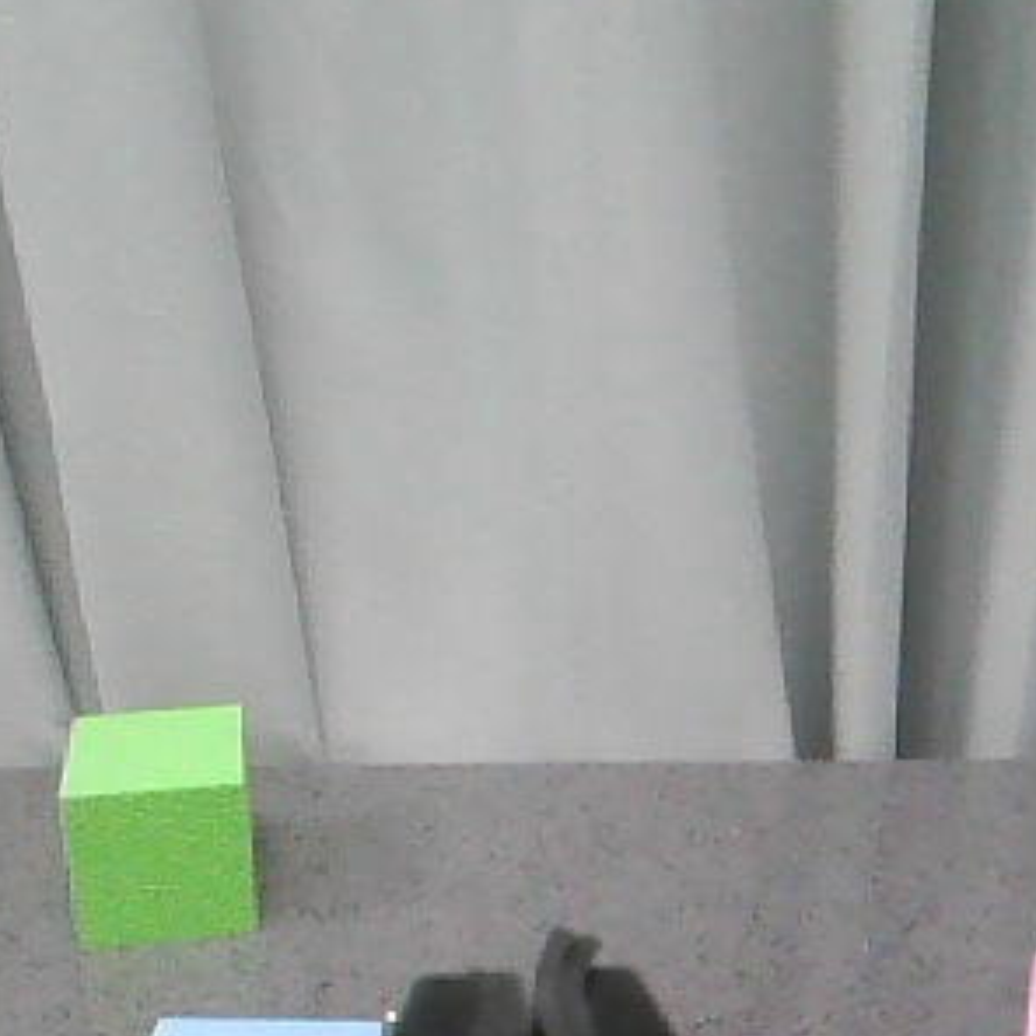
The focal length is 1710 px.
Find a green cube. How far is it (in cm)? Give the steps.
Pixel: (155, 806)
Edges: (146, 713), (168, 940)
Span in pixels = √((168 − 146)² + (940 − 713)²) = 228 px
Actual span ≈ 8.1 cm
Distance from the camera = focal length × actual span ÷ span in pixels = 1710 × 8.1 ÷ 228 = 60.8 cm
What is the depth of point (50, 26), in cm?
59.5
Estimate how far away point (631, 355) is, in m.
0.651
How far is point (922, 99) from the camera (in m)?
0.611
